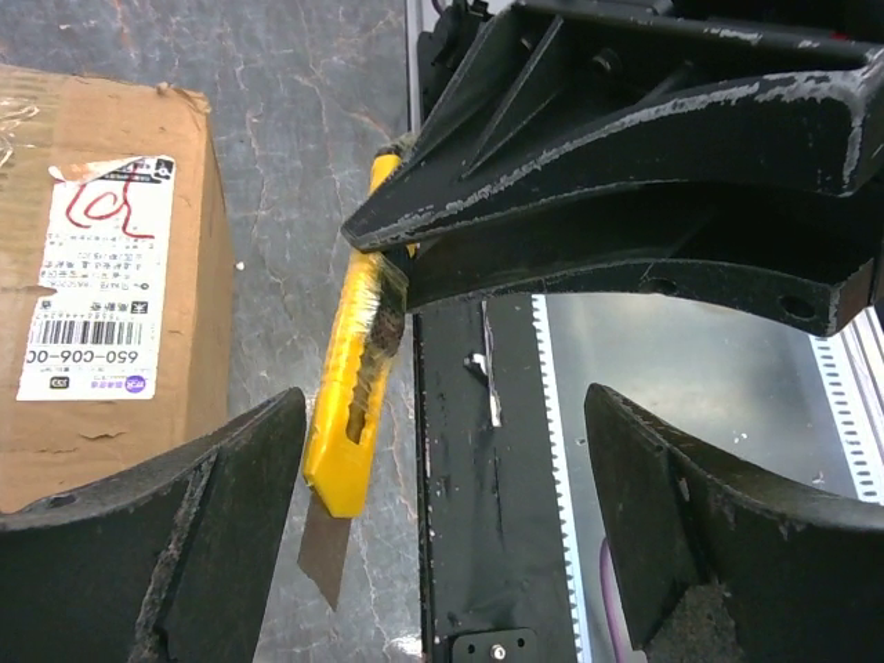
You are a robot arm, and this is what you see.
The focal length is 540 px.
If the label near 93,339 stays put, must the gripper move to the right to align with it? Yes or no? No.
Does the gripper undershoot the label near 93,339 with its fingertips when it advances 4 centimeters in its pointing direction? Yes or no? Yes.
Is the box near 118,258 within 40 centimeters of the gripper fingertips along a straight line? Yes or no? Yes.
